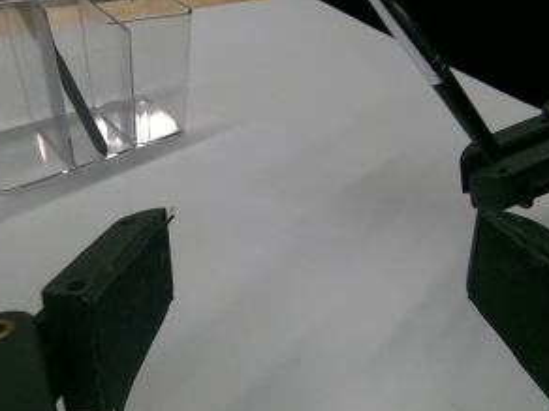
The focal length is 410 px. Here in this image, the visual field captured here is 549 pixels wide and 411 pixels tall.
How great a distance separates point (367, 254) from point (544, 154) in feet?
0.36

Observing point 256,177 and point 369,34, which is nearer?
point 256,177

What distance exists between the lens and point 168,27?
235 millimetres

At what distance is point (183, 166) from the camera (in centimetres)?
27.2

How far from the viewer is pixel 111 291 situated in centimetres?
6.8

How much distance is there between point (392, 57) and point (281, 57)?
147mm

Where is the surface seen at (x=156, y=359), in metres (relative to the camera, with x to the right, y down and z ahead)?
(-0.051, 0.067, 0.177)

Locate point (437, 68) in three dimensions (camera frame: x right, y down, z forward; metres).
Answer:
(0.052, -0.044, 0.129)

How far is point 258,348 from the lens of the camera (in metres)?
0.19

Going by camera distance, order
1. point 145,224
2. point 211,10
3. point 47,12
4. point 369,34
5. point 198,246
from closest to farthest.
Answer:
point 145,224 → point 47,12 → point 198,246 → point 211,10 → point 369,34

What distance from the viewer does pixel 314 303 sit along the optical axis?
213mm

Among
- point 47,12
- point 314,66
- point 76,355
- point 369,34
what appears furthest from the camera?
point 369,34

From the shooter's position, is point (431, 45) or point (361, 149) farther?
point (361, 149)

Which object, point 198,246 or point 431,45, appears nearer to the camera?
point 431,45

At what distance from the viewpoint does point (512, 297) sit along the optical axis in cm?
7.8

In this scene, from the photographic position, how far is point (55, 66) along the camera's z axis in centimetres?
20.3

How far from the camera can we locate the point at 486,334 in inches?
8.53

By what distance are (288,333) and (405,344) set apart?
60 millimetres

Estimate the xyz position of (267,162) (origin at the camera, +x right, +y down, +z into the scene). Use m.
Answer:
(-0.005, -0.031, 0.292)

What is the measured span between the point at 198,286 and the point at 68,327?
146 mm

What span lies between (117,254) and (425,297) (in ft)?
0.65

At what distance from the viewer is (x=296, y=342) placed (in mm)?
195

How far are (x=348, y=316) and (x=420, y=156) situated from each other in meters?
0.18
